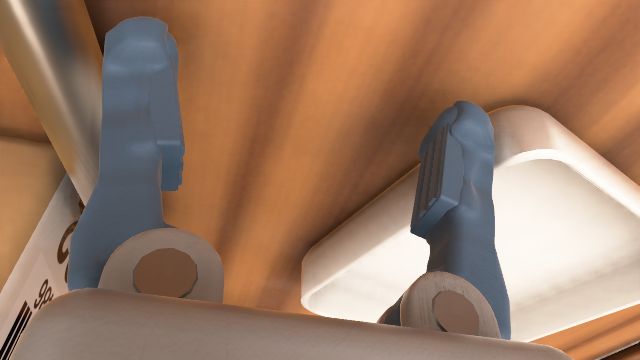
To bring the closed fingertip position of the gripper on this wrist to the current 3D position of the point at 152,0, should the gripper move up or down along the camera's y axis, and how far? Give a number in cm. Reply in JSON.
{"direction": "up", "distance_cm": 2.3}

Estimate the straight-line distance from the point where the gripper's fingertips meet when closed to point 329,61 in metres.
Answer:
0.014

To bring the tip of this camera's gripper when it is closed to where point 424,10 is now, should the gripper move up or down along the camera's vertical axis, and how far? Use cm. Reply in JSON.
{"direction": "up", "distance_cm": 2.1}

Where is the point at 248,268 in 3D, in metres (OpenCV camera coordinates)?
(-0.037, 0.046, 0.219)

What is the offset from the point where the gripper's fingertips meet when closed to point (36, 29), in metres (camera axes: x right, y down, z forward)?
(-0.063, -0.010, -0.024)

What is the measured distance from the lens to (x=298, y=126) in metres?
0.146

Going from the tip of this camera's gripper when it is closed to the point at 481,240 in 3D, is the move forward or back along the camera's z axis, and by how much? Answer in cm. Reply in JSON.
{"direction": "back", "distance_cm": 2.8}

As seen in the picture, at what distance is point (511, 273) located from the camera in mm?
217

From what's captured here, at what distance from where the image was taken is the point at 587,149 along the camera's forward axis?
140mm

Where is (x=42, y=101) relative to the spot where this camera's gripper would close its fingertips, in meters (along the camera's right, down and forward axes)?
(-0.071, 0.004, -0.010)

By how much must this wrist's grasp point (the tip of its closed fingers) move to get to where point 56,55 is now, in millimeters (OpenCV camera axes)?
(-62, -5, -18)

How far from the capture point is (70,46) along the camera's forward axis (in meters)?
0.103

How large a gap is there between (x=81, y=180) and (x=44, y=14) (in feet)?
0.184

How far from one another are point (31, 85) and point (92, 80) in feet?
0.046

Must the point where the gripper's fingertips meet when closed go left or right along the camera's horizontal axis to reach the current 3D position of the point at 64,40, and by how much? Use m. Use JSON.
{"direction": "left", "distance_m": 0.060}

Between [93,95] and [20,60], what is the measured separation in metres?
0.018

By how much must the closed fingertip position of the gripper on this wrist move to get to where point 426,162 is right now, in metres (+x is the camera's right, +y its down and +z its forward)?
(0.033, 0.020, 0.000)

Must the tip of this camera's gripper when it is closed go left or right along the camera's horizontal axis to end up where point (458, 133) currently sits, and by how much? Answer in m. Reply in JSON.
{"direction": "right", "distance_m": 0.039}

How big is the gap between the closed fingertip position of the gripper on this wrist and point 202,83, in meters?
0.037

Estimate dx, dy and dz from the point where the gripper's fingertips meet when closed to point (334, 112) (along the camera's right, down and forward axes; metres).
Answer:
(0.007, 0.002, 0.021)
